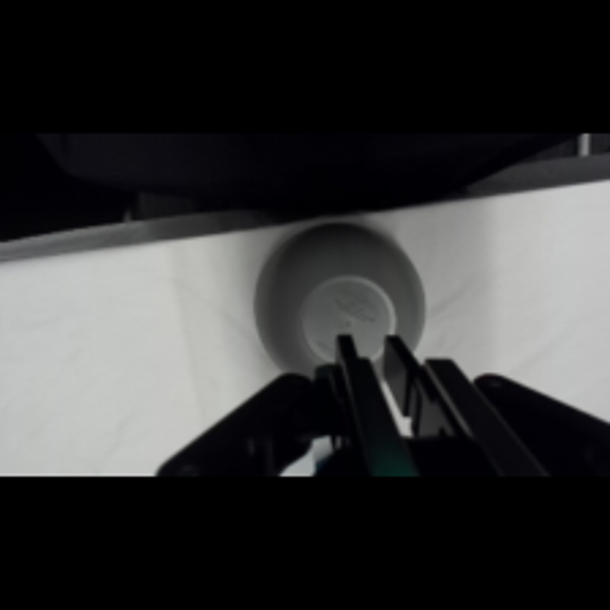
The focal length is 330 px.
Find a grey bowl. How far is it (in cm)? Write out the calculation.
Location: (328, 281)
Edges: (257, 311), (418, 279)
Apparent size = √((418 - 257)² + (311 - 279)²) = 164 px
Real size ≈ 15.2 cm
Distance = focal length × real size / apparent size = 330 × 15.2 / 164 = 30.6 cm
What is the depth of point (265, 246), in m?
0.33
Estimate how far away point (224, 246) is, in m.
0.33
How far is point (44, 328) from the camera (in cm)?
33.4
